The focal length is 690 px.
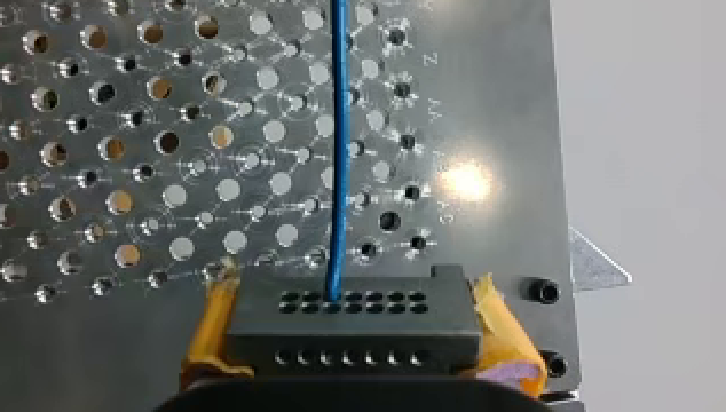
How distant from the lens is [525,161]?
275 millimetres

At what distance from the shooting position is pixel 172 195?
0.834 ft

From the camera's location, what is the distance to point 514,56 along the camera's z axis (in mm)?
272

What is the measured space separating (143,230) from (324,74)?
0.089 meters

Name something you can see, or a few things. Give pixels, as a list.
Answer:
- black connector (356,328)

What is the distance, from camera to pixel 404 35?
0.867ft

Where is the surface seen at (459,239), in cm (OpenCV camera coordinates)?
(3.8, 1.3, 27.3)

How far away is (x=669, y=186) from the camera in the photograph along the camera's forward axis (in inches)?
12.09

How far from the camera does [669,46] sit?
301 mm

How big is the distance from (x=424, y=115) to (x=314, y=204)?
0.180 ft

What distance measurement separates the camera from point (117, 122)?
250mm

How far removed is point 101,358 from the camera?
0.255 m

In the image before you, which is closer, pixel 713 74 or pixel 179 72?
pixel 179 72

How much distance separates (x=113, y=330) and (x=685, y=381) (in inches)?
9.93

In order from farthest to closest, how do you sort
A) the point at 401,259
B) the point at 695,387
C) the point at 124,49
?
1. the point at 695,387
2. the point at 401,259
3. the point at 124,49

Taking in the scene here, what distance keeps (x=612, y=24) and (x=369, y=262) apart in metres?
0.144

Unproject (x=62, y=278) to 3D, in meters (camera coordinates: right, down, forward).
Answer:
(-0.110, 0.027, 0.251)

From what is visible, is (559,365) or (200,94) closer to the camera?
(200,94)
